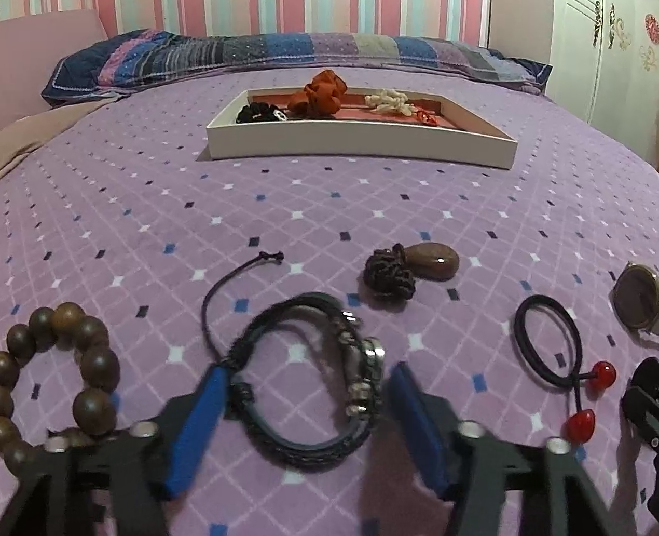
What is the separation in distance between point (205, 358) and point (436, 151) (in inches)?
11.32

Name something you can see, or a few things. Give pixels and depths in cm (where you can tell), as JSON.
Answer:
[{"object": "bed", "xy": [305, 200], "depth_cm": 22.3}, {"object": "blue patchwork pillow", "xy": [181, 58], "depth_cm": 90.8}, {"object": "white decorated wardrobe", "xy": [617, 29]}]

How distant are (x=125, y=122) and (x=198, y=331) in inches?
22.87

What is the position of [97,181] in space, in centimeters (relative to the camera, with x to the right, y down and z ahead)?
(-24.4, -9.7, 26.6)

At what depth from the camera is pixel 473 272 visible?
0.17 m

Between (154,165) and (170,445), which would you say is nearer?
(170,445)

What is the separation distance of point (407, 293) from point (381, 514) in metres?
0.10

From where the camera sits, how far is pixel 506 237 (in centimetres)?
20.5

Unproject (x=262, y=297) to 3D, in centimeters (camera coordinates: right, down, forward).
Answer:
(-3.2, 1.4, 15.2)

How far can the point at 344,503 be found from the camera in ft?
0.30

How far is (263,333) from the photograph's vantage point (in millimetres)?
137

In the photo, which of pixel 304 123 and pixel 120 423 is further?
pixel 304 123

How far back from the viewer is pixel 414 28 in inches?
56.14

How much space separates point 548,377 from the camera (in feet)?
0.40

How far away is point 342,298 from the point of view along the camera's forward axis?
15.4 centimetres

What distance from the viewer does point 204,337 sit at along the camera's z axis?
133 mm

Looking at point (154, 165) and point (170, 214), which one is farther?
point (154, 165)

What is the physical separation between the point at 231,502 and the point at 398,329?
0.10 m
